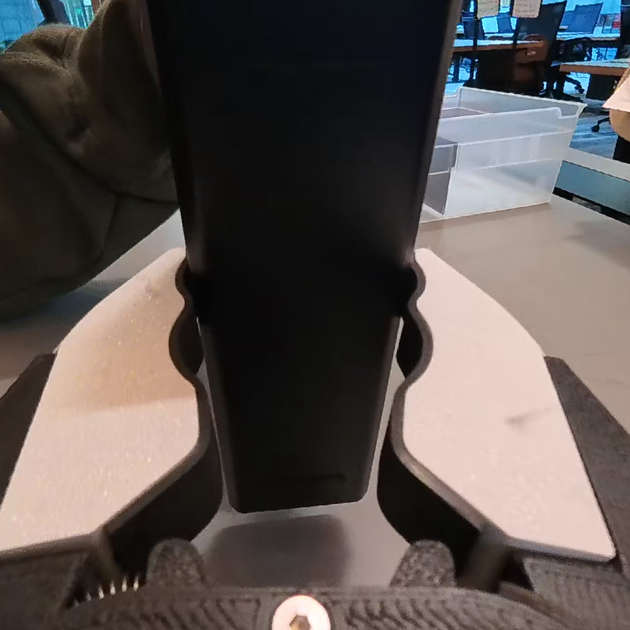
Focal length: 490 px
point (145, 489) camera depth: 6.8 cm
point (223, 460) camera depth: 14.4 cm
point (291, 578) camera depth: 18.5 cm
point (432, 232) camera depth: 47.6 cm
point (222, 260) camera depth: 10.2 cm
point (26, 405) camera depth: 8.0 cm
